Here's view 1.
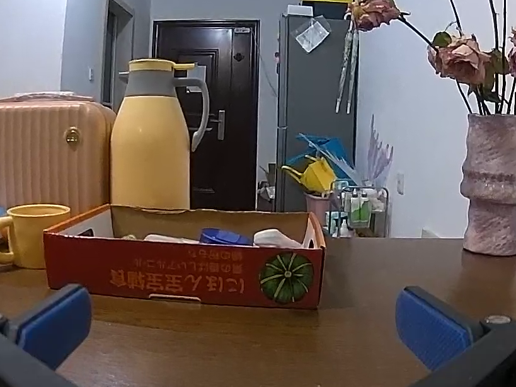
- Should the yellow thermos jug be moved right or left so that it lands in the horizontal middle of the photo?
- right
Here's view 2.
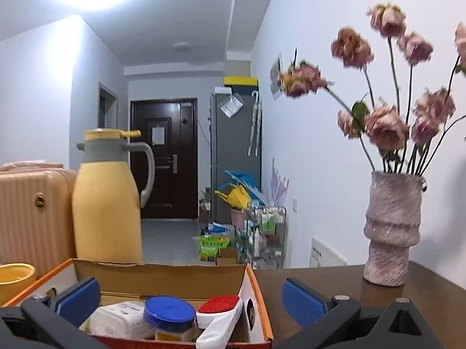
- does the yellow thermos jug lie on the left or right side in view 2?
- left
